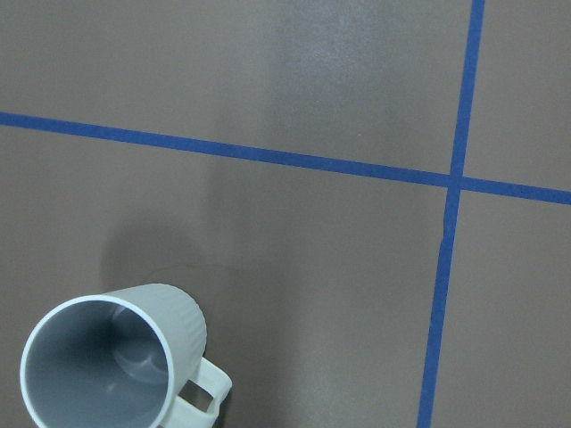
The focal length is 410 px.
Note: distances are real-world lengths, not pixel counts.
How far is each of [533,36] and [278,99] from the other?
0.202m

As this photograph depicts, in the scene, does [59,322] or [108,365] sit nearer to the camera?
[59,322]

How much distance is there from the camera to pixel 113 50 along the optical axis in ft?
1.073

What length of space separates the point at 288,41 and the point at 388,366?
0.852ft

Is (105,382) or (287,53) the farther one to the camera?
(287,53)

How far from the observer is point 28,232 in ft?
1.052

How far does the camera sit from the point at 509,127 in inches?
12.36

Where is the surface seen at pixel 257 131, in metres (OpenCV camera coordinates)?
(-0.023, -0.063, 0.320)

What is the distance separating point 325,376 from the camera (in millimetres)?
308

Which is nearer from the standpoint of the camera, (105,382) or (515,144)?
(105,382)

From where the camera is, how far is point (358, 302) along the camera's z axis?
0.310m

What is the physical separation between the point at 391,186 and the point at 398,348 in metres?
0.121

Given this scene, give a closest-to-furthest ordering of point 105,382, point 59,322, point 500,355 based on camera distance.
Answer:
point 59,322
point 105,382
point 500,355

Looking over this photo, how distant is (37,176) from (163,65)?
131 mm

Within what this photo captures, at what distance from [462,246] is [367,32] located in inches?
7.10

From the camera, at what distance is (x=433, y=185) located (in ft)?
1.028

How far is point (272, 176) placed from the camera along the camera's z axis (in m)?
0.318

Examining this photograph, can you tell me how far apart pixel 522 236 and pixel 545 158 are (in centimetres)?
6.2

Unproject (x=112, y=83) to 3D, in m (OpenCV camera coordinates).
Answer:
(-0.137, -0.102, 0.326)

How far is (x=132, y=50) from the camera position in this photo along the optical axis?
327mm

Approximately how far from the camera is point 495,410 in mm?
303

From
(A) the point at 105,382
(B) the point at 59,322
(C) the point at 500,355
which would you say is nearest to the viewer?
(B) the point at 59,322

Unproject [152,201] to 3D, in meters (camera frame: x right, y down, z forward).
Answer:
(-0.104, -0.008, 0.319)
